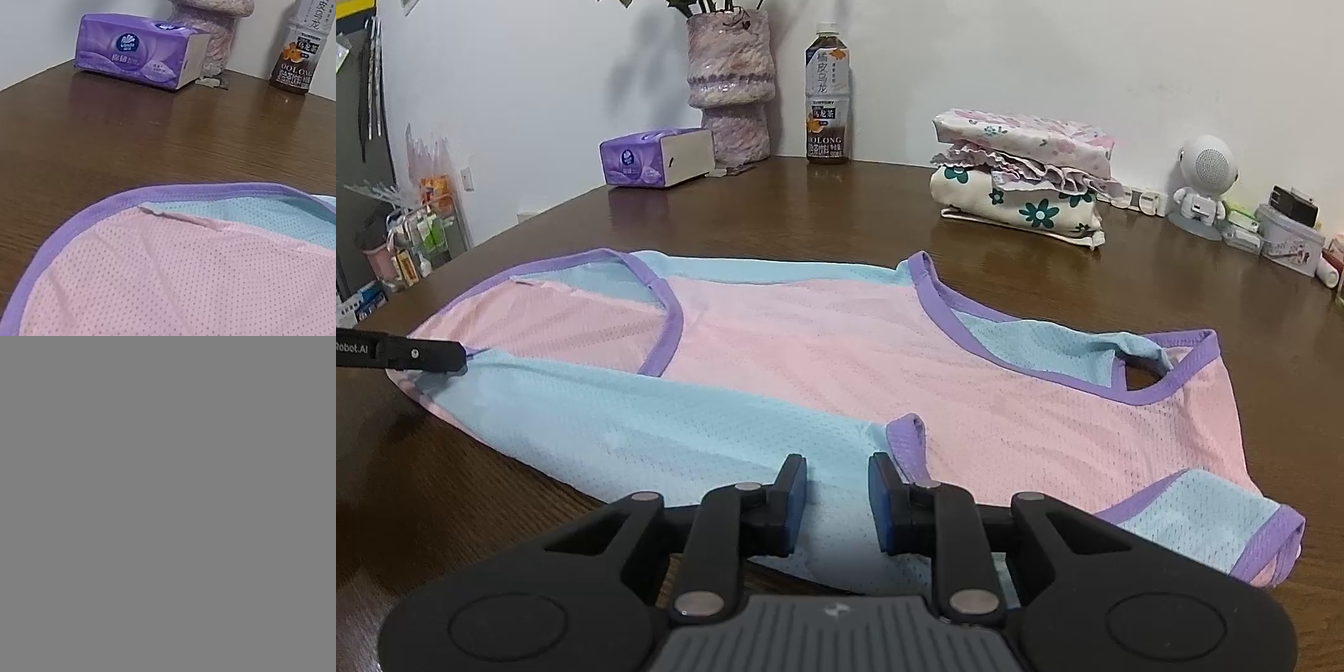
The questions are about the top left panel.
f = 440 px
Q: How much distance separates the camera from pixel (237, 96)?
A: I'd estimate 550 mm.
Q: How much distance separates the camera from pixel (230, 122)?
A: I'd estimate 445 mm.
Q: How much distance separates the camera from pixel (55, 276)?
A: I'd estimate 194 mm.
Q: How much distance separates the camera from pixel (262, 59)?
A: I'd estimate 701 mm.
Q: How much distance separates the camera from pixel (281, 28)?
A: I'd estimate 676 mm.
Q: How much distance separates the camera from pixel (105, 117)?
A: I'd estimate 391 mm.
